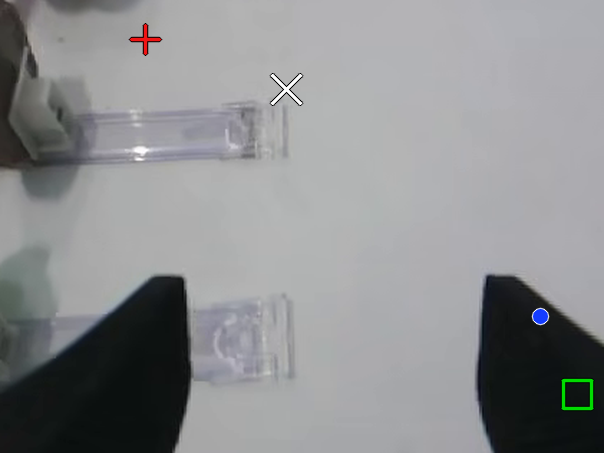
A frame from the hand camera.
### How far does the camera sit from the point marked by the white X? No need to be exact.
Around 420 mm

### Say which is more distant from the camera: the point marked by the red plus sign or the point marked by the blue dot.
The point marked by the red plus sign

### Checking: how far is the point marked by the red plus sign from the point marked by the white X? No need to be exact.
Around 100 mm

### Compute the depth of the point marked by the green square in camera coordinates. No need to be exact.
Around 82 mm

